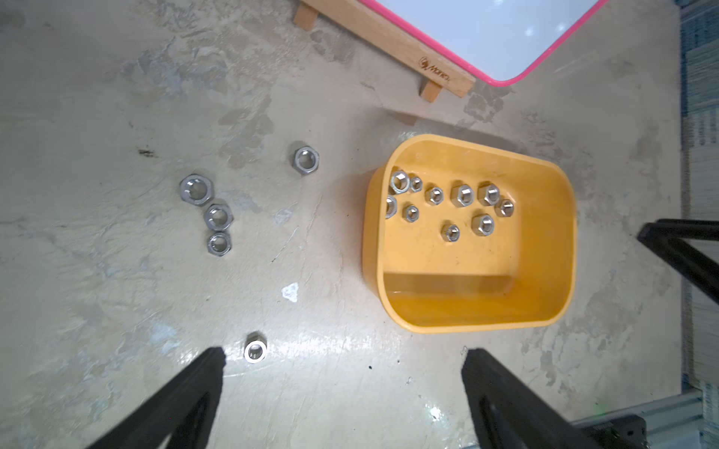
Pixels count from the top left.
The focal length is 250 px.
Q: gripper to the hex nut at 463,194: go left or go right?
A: Right
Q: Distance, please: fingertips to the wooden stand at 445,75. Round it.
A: 25cm
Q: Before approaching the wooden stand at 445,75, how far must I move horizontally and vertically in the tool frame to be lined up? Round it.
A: Right by 9cm / up by 9cm
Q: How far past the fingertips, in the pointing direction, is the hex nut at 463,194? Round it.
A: 22cm
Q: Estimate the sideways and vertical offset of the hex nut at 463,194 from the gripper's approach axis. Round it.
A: Right by 14cm / down by 3cm
